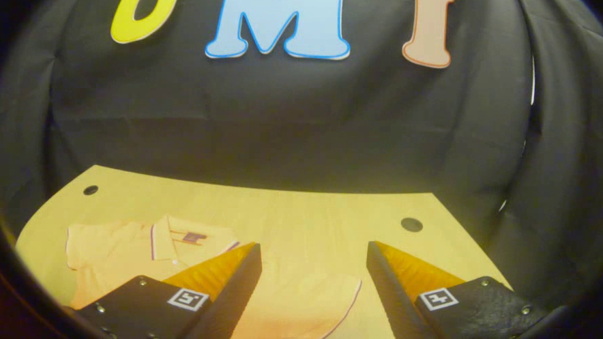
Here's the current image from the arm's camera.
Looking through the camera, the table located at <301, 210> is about 0.466 metres away.
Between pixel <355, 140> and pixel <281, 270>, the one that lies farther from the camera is pixel <355, 140>.
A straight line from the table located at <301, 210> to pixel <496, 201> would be 0.591 metres long.
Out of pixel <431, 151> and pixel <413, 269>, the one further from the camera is pixel <431, 151>.
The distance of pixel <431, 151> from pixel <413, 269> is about 0.518 metres.
